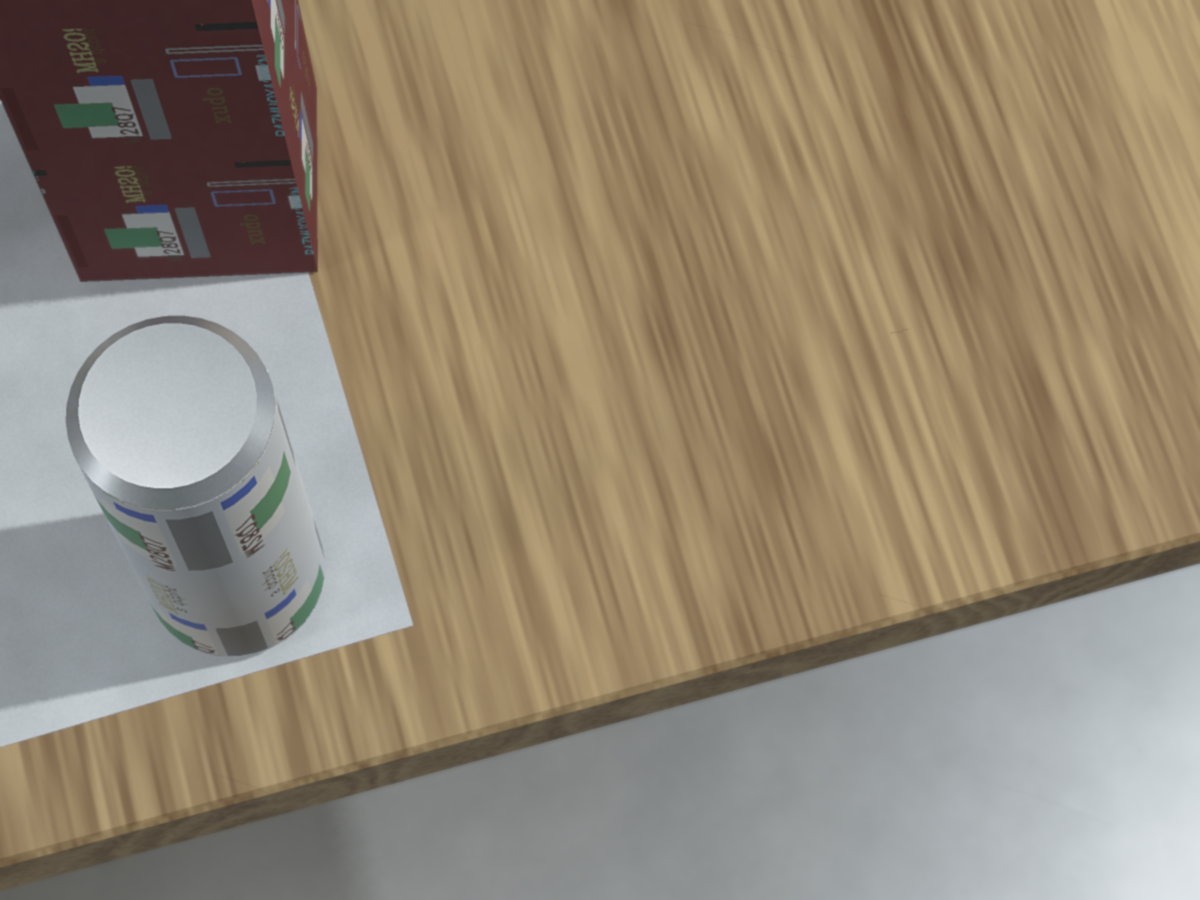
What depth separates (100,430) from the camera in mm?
677

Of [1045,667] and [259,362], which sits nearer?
[259,362]

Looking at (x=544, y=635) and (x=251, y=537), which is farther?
(x=544, y=635)

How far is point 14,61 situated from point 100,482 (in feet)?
0.394

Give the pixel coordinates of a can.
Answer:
(198, 482)

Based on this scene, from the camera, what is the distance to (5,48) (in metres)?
0.705

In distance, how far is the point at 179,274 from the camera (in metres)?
0.836

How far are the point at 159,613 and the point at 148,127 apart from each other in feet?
0.458

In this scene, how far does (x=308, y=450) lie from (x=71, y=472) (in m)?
0.072

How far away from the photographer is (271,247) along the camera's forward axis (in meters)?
0.821

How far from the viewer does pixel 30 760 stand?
78.4 centimetres

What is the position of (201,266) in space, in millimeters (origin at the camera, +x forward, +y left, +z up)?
(832, 123, 57)

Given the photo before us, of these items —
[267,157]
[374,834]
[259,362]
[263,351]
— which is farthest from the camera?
[374,834]

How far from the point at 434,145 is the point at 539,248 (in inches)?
1.95

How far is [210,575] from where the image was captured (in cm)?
72.2

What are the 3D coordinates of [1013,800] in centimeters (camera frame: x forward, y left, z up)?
(154.5, -23.7, -20.1)

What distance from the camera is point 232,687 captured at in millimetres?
792

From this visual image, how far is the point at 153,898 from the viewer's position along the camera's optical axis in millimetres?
1527
